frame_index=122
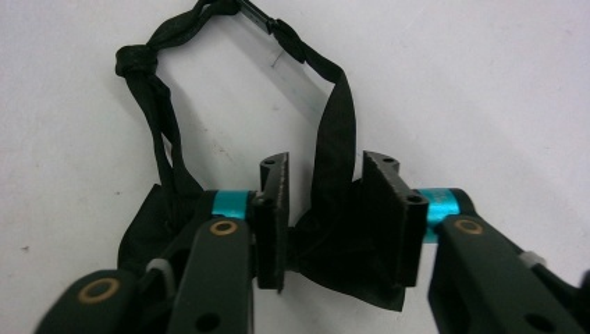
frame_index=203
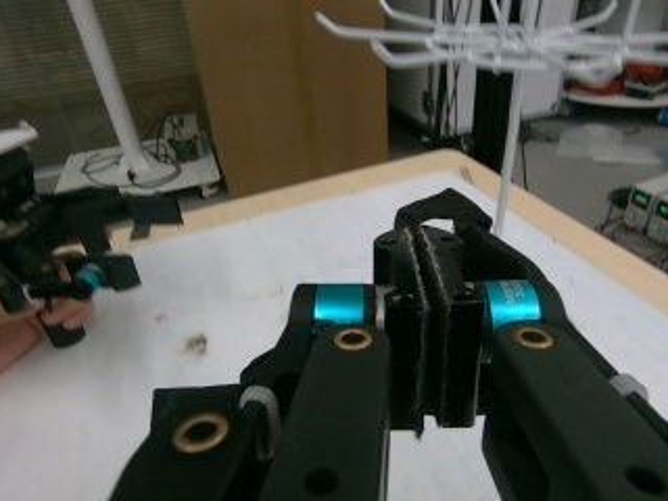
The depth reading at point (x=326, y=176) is 211.5 cm.
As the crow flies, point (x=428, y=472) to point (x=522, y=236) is 27.1 cm.
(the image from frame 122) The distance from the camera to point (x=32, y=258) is 11.2 cm.
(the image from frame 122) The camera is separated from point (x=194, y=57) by 12.6 cm.
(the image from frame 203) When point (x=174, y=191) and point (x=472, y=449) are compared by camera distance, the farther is point (x=174, y=191).
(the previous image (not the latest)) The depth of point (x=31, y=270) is 11.2 cm.
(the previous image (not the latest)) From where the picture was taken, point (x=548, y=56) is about 13.0 cm away.
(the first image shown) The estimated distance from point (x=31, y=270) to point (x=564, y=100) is 22.3 cm.
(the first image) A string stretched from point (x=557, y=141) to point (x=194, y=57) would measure 15.5 cm.
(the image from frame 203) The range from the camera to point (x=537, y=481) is 6.1 cm.
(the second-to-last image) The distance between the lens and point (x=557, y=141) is 12.5 cm.
